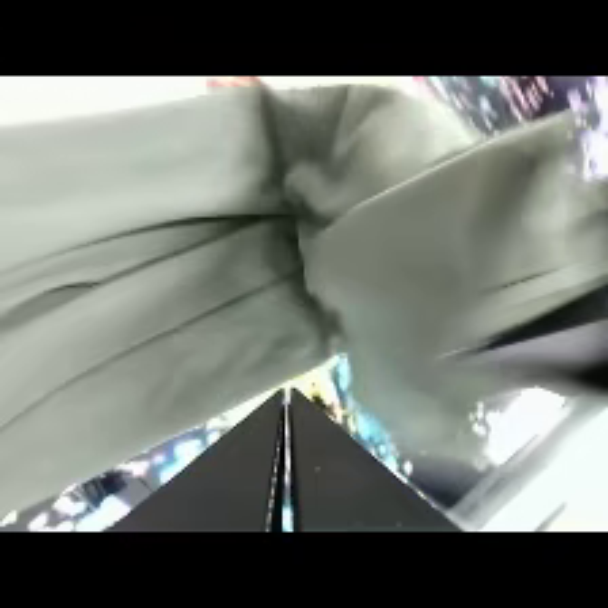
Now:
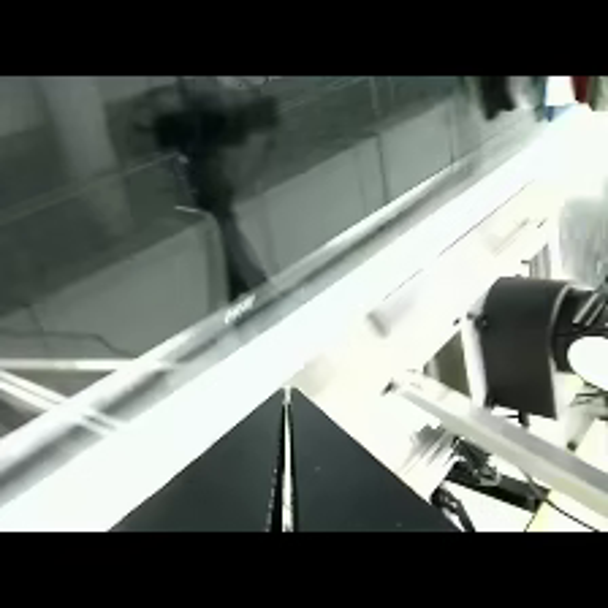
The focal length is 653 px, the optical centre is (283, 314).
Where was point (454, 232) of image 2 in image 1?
[567, 480]
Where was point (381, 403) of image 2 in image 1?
out of view
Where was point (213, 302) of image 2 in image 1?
out of view
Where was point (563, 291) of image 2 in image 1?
out of view
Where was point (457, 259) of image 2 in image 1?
[571, 505]
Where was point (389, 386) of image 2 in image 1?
out of view
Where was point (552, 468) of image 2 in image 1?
out of view
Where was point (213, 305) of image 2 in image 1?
out of view
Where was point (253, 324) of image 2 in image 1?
out of view
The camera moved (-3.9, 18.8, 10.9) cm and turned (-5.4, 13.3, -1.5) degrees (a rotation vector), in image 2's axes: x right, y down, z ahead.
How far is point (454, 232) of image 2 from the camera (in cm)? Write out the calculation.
Match in image 1: (567, 480)
Lens distortion: small
Corrected for the turn = (567, 480) rotated by (5.4, -13.3, 1.5) degrees = (394, 412)
Shift in y = 412 − 232 = 180 px
Pixels from centre = 412 − 314 = 98 px
Depth = (focal length × move down − pixels from centre × move ahead) ÷ shift = (653 × 18.8 − 98 × 10.9) ÷ 180 = (12276.4 − 1068.2) ÷ 180 = 11208.2 ÷ 180 = 62.3 cm
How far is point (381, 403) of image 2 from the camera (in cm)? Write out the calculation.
Match in image 1: out of view, so can't triangulate
Estimated depth ≈ 55.5 cm
